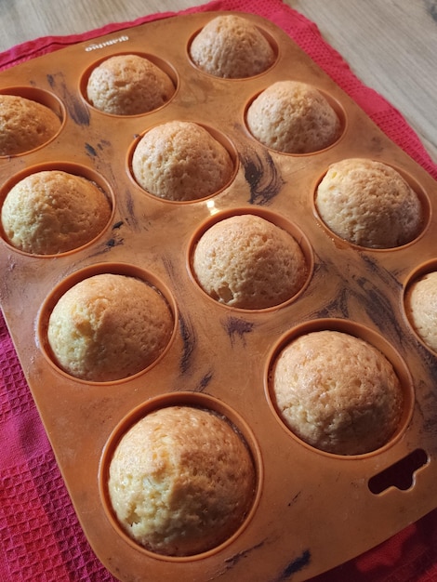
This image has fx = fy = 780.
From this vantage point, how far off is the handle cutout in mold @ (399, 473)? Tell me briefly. 13.6 inches or so.
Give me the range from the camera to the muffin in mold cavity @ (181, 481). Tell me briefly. I'd say 11.9 inches.
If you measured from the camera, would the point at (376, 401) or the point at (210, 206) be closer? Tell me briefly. Should be the point at (376, 401).
